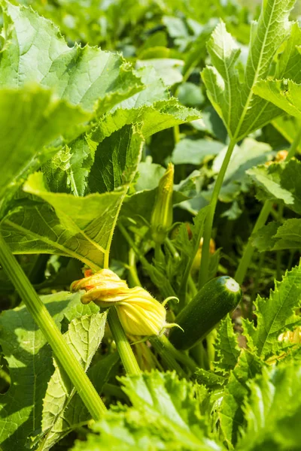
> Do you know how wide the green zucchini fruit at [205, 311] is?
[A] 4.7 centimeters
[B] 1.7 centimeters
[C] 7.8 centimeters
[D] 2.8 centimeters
[A] 4.7 centimeters
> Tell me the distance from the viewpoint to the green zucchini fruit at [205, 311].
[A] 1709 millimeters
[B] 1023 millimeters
[B] 1023 millimeters
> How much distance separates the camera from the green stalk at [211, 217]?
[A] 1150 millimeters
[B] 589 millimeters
[A] 1150 millimeters
